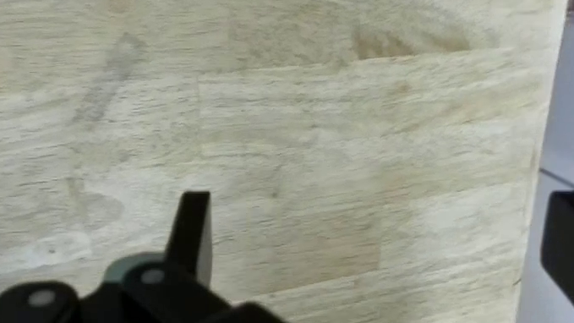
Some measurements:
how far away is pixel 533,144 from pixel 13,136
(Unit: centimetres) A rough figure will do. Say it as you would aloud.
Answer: forty-three centimetres
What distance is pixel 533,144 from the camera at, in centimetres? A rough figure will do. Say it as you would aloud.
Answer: fifty-six centimetres
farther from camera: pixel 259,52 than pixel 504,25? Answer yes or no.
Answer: no
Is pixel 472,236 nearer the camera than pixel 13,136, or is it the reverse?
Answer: pixel 13,136
